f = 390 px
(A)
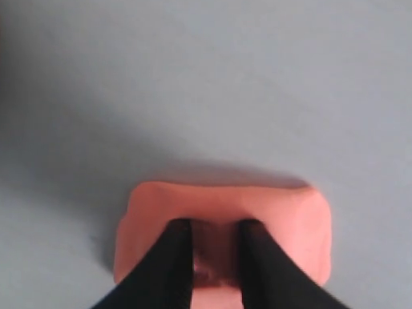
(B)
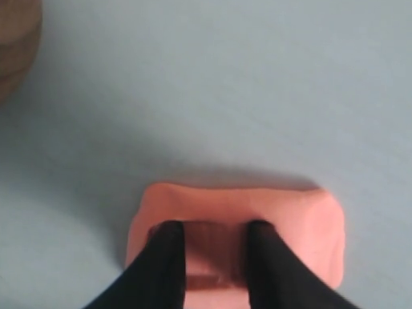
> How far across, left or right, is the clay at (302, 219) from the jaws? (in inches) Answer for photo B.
1.0 inches to the right
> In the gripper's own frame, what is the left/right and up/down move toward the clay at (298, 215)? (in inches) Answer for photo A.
0.9 inches to the right and 0.5 inches up
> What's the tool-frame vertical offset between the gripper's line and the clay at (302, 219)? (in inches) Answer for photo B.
0.4 inches up
